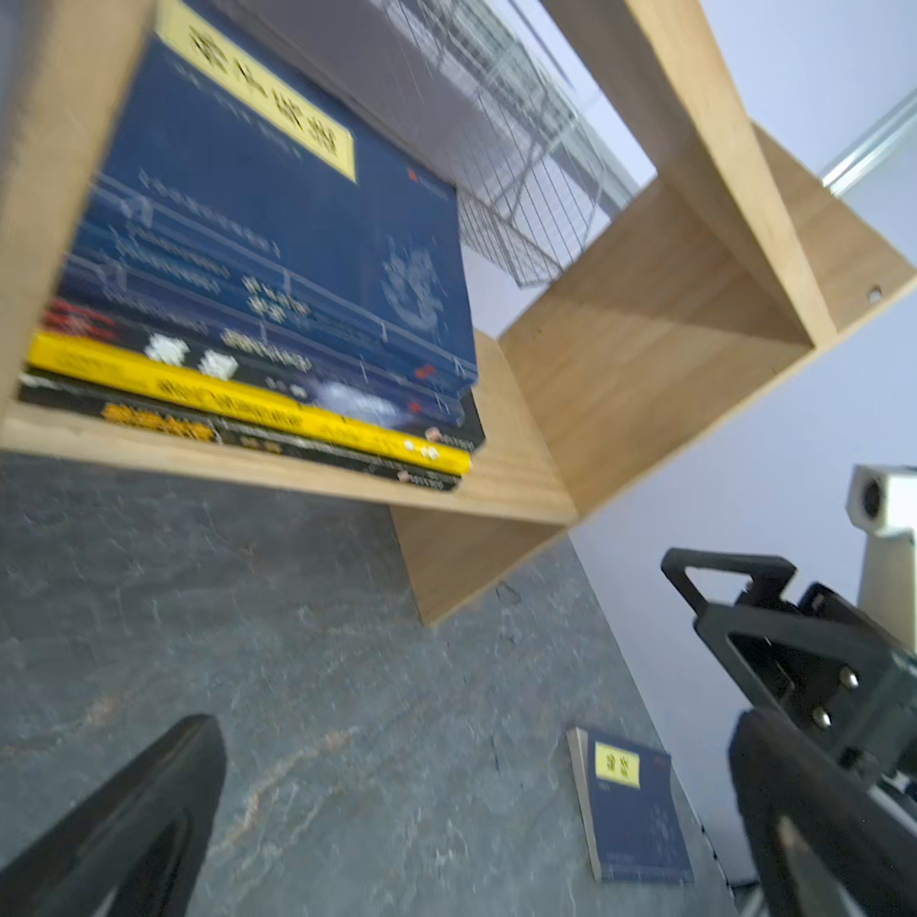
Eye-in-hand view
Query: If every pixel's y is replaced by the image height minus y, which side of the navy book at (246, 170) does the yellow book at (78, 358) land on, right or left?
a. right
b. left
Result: b
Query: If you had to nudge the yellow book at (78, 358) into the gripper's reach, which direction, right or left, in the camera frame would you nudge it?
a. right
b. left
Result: a
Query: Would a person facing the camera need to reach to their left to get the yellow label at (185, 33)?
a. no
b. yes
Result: a
